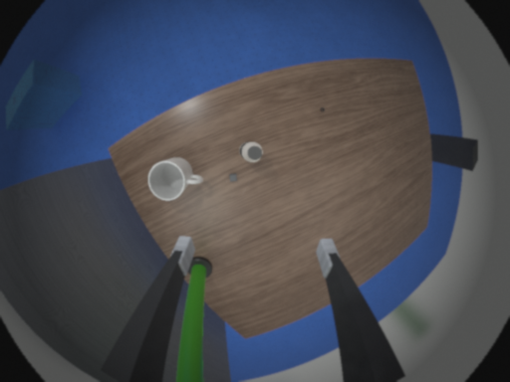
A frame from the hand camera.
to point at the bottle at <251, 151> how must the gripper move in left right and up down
Left: 0.5 inches, then up: 0.0 inches.

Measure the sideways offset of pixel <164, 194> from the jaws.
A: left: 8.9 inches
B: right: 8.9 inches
A

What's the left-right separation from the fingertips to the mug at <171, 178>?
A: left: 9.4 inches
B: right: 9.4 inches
A

